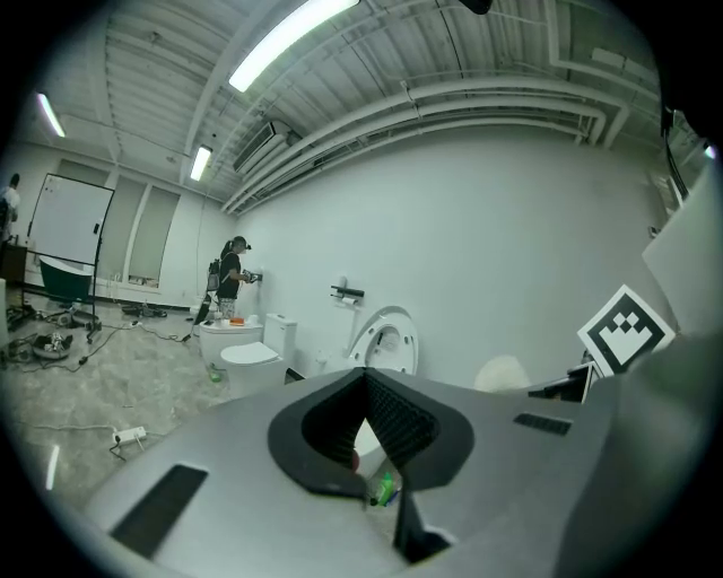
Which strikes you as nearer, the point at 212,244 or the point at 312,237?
the point at 312,237

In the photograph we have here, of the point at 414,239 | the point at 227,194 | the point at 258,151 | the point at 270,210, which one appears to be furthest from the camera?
the point at 227,194

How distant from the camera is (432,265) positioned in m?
1.101

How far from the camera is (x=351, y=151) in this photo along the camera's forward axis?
62.22 inches

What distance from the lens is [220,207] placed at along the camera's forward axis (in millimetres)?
3399

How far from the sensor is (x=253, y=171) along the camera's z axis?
205.1 centimetres

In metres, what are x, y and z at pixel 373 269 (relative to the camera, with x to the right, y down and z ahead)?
(0.091, -0.148, 1.346)

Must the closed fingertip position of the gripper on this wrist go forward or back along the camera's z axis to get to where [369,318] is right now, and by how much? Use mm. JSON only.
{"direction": "forward", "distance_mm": 968}

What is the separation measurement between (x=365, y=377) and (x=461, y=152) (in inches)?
66.68

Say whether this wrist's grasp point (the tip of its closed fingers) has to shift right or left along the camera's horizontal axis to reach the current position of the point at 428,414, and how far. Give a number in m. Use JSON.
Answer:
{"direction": "right", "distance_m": 0.019}

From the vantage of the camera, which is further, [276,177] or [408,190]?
[276,177]

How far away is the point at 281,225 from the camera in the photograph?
2.288 m

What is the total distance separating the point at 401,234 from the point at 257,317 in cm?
179.7

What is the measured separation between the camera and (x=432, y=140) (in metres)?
1.198

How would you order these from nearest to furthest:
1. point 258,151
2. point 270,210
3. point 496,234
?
point 496,234
point 258,151
point 270,210

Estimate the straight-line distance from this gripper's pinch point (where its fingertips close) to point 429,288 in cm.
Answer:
107.8

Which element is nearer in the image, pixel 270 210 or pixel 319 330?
pixel 319 330

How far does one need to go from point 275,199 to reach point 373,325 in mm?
2882

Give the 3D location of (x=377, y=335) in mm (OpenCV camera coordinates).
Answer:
(101, 306, 1054)

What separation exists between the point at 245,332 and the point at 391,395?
6.615 feet

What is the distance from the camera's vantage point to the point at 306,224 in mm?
1935

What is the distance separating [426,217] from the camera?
3.813 ft

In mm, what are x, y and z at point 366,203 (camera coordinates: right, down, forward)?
(43, -781, 1484)

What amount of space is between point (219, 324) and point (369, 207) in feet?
6.332

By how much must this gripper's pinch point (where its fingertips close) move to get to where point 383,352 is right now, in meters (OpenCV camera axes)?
(0.125, 0.347, 0.892)

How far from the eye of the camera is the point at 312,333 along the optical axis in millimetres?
1621

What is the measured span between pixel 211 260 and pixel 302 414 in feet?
16.408
